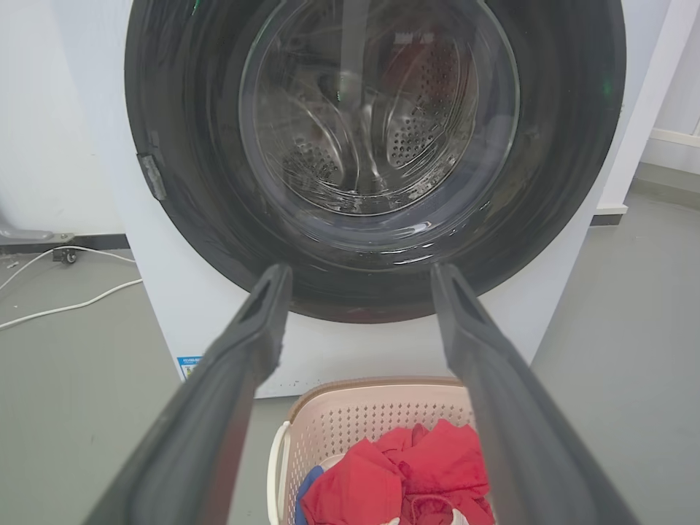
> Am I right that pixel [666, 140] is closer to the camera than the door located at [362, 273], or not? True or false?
False
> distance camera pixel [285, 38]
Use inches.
Around 14.1 in.
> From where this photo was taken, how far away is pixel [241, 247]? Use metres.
Pixel [241, 247] sits about 0.425 m away.
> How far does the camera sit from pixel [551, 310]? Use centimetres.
Roughly 56.4 cm.
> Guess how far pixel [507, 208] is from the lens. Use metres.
It's roughly 0.420 m from the lens.
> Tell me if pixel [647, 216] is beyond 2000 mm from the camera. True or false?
False
